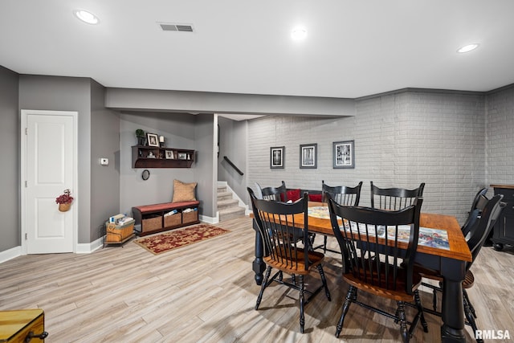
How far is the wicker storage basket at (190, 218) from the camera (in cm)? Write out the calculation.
Opposite edges: (182, 217), (198, 217)
Physical size ≈ 35.5 cm
Apparent size = 198 - 182 = 16 px
Focal length ≈ 220 px
Distance = focal length × physical size / apparent size = 220 × 35.5 / 16 = 488.1 cm
